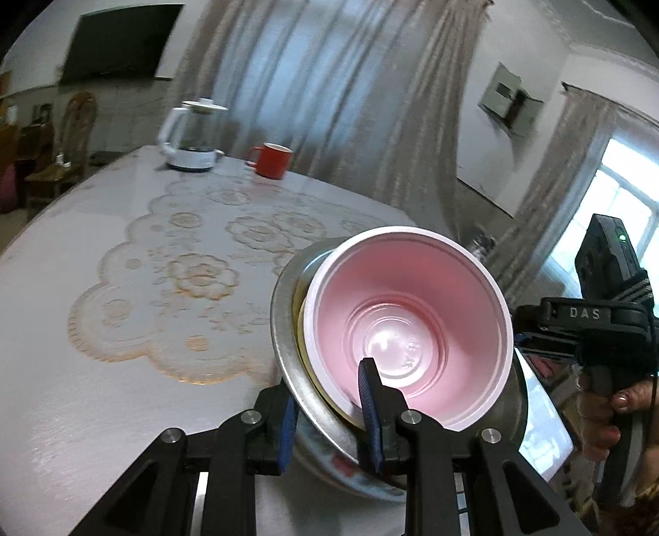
The vector from the round table at pixel x=114, y=382 to the surface at x=332, y=200 has a length of 680 millimeters.
Measured from the camera, the surface at x=332, y=200 is 742 millimeters away.
Of the pair the red mug at pixel x=272, y=159 and the steel bowl at pixel x=287, y=351, the one farther out is the red mug.
Between the white kettle at pixel x=192, y=138 and the round table at pixel x=114, y=382, the more distant from the lens is the white kettle.
Between the surface at x=162, y=247 and the surface at x=249, y=100, the object deeper in the scene is the surface at x=249, y=100.
How much farther the surface at x=152, y=98 is than the surface at x=302, y=508 from the camera: 1164 millimeters.
